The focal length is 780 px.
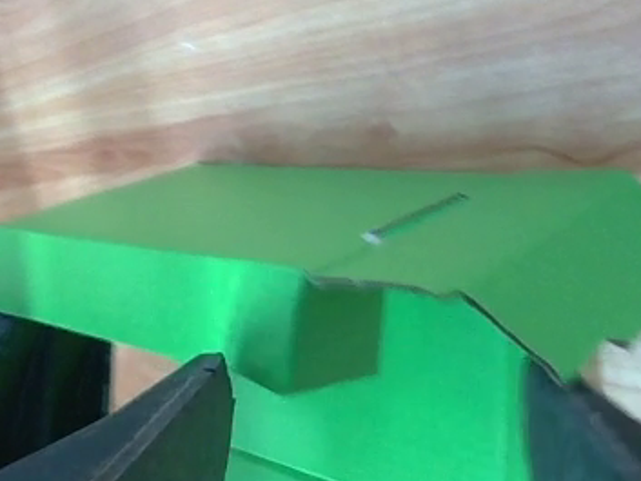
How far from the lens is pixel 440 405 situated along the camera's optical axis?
22.4cm

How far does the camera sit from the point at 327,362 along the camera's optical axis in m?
0.157

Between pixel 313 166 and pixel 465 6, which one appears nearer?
pixel 465 6

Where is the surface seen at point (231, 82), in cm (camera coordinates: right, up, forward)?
(-2.7, 5.0, 25.3)

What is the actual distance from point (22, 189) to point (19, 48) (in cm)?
6.6

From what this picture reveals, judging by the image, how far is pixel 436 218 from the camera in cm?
16.1

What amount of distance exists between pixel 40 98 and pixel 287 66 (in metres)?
0.143

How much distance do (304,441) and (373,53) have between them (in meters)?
0.131

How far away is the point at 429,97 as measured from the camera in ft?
0.670

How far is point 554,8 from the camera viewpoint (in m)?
0.175

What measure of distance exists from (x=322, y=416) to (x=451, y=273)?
0.139m

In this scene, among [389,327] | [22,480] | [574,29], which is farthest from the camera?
[389,327]

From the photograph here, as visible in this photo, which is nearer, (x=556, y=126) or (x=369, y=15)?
(x=556, y=126)

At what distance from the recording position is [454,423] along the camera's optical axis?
22.1cm

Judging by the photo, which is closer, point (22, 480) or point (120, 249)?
point (22, 480)

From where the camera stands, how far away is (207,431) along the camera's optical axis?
12.6 cm

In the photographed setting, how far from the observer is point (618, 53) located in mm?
168

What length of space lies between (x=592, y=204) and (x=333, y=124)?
0.311ft

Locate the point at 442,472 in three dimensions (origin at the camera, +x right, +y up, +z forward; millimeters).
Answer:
(37, -70, 227)

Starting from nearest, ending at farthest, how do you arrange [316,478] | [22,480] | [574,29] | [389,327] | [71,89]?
[22,480] → [574,29] → [389,327] → [316,478] → [71,89]

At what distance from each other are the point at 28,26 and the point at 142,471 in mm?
272

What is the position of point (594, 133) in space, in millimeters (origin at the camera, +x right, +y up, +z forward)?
(63, 25, 177)

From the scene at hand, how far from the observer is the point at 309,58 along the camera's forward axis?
229mm
